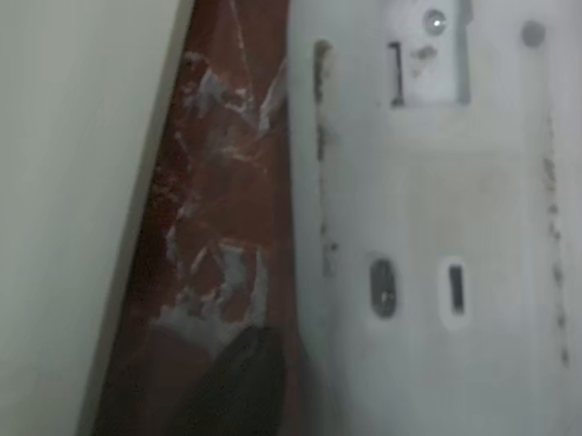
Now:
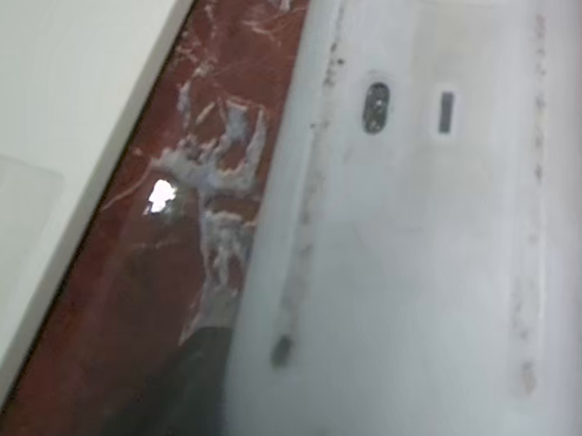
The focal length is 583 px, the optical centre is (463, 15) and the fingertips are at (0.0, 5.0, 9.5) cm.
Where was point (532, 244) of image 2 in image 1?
[566, 433]
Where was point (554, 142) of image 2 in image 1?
[578, 318]
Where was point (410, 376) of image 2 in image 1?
out of view
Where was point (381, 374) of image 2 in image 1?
out of view
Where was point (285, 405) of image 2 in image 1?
out of view
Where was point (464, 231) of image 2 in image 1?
[494, 421]
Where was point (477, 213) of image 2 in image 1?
[505, 401]
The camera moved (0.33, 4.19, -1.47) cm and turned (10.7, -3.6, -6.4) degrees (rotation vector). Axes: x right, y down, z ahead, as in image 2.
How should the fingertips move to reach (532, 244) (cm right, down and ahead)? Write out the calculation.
In image 1: (566, 433)
Lens distortion: small
With the camera's turn undone = (566, 433) rotated by (-10.7, 3.6, 6.4) degrees = (563, 647)
Disparity in y = 647 − 244 = 403 px
Pixels from centre = 647 − 15 = 632 px
Depth = (focal length × move down − pixels from centre × move ahead) ÷ disparity = (583 × 4.19 − 632 × (-1.47)) ÷ 403 = (2442.77 − (-929.04)) ÷ 403 = 3371.81 ÷ 403 = 8.4 cm
Right of the camera ≈ 1.0 cm
Down from the camera ≈ 3.1 cm
From the fingertips = (right, down, depth) − fingertips = (1.0, 3.1, 8.4) − (0.0, 5.0, 9.5) = (1.0, -1.9, -1.1) cm
Is that point where the fingertips would close? no
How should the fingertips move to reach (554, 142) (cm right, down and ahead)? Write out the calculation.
In image 1: (578, 318)
Lens distortion: small
With the camera's turn undone = (578, 318) rotated by (-10.7, 3.6, 6.4) degrees = (588, 494)
Disparity in y = 494 − 142 = 352 px
Pixels from centre = 494 − 15 = 479 px
Depth = (focal length × move down − pixels from centre × move ahead) ÷ disparity = (583 × 4.19 − 479 × (-1.47)) ÷ 352 = (2442.77 − (-704.13)) ÷ 352 = 3146.9 ÷ 352 = 8.9 cm
Right of the camera = (x − centre x) × depth ÷ focal length = (554 − 463) × 8.9 ÷ 583 = 1.4 cm
Down from the camera = (y − centre y) × depth ÷ focal length = (142 − 15) × 8.9 ÷ 583 = 1.9 cm
From the fingertips = (right, down, depth) − fingertips = (1.4, 1.9, 8.9) − (0.0, 5.0, 9.5) = (1.4, -3.1, -0.6) cm
Is that point where the fingertips would close? no
